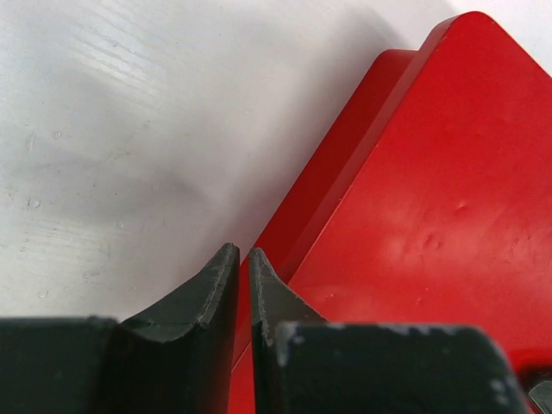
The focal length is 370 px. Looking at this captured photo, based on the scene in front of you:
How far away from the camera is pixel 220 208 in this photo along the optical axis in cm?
18.9

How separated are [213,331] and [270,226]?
0.404 ft

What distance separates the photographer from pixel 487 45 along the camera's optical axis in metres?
0.157

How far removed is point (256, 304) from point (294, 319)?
12mm

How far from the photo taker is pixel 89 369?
0.101ft

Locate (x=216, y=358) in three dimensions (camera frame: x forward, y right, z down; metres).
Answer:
(0.086, -0.014, 0.036)

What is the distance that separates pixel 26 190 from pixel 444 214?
0.593 feet

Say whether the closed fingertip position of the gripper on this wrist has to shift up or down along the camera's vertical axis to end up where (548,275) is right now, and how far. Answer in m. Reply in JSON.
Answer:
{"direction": "down", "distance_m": 0.020}

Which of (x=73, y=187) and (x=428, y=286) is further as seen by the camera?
(x=428, y=286)

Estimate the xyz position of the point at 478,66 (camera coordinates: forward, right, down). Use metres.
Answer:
(0.159, 0.084, -0.058)

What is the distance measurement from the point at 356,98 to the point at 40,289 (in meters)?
0.178

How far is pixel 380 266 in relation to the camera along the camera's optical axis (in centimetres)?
17.4

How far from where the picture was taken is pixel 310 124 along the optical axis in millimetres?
197

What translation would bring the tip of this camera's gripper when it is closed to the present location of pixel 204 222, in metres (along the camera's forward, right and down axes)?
(0.038, -0.023, -0.011)

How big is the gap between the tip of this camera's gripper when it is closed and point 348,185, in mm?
51

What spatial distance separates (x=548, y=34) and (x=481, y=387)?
32.6cm

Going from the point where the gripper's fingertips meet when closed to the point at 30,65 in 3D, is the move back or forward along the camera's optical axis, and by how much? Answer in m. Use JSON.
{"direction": "back", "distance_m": 0.022}

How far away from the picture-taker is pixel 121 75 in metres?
0.143

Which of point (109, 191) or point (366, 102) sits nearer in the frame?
point (109, 191)

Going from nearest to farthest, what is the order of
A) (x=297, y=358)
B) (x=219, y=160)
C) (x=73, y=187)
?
(x=297, y=358) < (x=73, y=187) < (x=219, y=160)

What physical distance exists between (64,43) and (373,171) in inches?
5.02

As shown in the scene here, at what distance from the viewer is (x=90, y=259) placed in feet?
0.538

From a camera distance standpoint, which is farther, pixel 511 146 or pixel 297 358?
pixel 511 146

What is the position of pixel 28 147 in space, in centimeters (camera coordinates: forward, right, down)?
(13.5, -9.3, -2.3)

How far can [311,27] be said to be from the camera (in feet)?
0.580

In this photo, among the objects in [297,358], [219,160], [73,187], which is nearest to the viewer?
[297,358]

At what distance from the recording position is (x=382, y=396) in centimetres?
3.0
